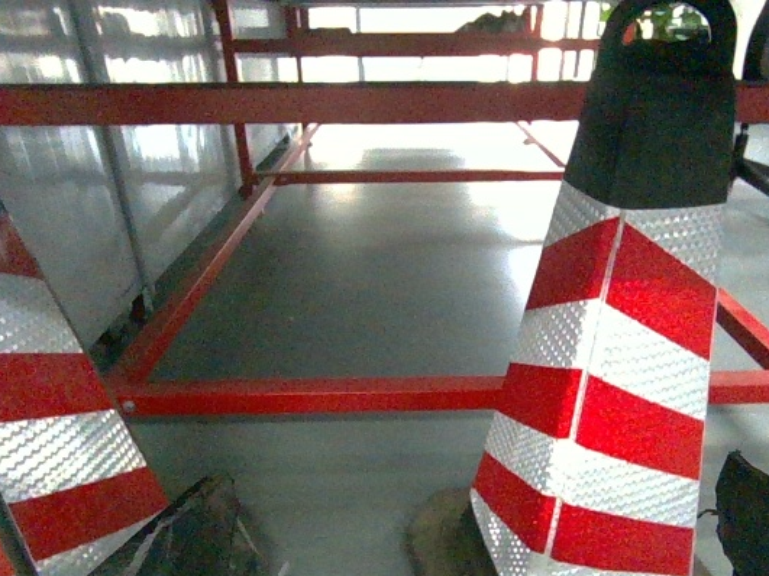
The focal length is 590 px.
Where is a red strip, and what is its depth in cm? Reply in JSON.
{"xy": [658, 290], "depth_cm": 46.9}
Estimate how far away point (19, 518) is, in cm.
46.8
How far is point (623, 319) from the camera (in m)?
0.472
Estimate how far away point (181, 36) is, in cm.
151.5
